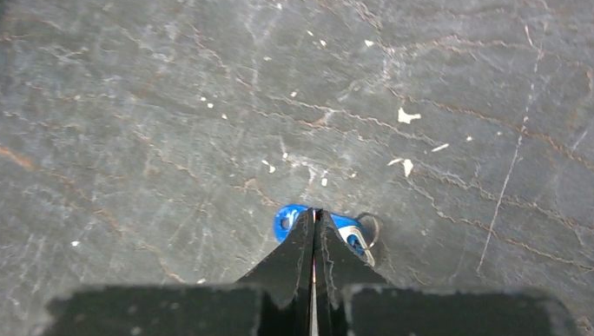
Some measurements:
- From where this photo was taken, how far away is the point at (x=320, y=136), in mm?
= 197
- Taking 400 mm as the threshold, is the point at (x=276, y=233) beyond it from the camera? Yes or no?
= No
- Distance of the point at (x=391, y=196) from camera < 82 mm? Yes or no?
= No
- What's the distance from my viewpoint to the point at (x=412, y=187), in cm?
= 17.3
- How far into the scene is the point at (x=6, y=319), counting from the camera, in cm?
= 26.8
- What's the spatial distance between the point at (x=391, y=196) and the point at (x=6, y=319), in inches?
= 10.9
